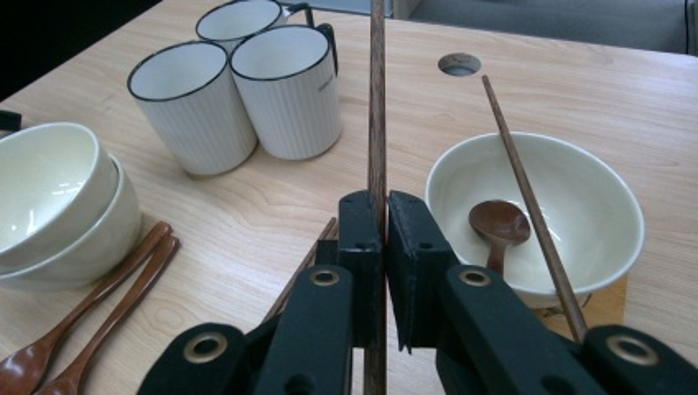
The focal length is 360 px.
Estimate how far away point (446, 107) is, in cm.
37.6
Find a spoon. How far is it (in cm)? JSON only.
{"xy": [497, 226], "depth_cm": 24.7}
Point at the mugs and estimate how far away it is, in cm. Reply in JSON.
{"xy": [237, 81], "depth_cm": 29.3}
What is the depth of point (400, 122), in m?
0.37
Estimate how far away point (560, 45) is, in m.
0.42
